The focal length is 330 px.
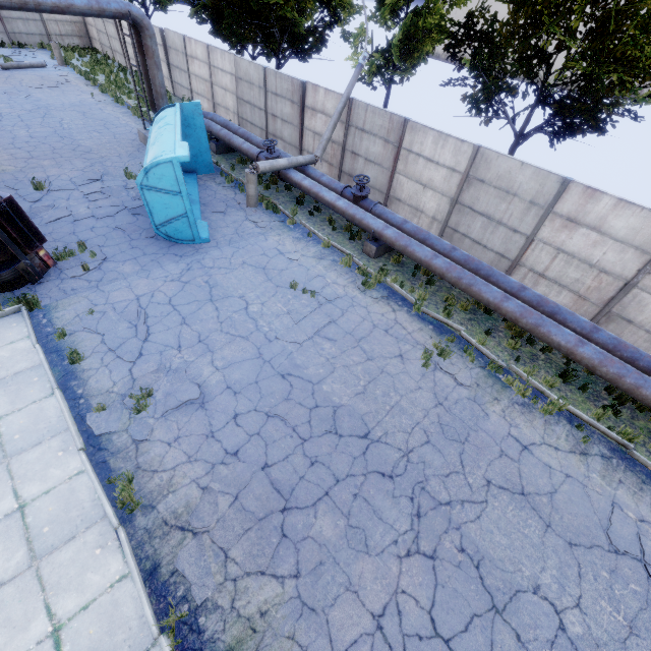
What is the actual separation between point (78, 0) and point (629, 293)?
68.5ft

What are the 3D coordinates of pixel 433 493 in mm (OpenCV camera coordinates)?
(2111, 3281, 6344)

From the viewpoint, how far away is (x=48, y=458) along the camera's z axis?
19.5 ft

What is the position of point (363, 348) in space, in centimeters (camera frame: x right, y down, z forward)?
(103, 62, 878)

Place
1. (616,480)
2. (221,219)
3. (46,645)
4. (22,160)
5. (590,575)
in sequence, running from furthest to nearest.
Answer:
(22,160) → (221,219) → (616,480) → (590,575) → (46,645)

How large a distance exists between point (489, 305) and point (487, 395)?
104 inches

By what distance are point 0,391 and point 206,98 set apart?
2132 centimetres

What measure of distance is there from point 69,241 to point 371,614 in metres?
12.6

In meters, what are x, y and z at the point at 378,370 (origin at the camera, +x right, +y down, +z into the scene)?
(1.36, 1.15, 8.30)

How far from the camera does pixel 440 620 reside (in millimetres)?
5023

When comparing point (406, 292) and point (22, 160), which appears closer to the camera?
point (406, 292)

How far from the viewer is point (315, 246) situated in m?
12.0

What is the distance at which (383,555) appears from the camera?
553 cm

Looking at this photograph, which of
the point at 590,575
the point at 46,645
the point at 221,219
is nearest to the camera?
the point at 46,645

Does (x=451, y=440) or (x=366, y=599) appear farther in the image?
(x=451, y=440)

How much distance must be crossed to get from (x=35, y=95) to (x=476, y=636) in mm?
31537

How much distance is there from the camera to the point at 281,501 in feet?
19.2

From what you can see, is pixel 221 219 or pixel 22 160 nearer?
pixel 221 219

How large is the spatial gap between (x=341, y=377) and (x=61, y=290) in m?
7.97

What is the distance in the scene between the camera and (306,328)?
29.5ft

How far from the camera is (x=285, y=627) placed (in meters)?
4.76

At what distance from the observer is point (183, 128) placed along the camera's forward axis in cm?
1350

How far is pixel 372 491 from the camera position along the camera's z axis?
6230mm
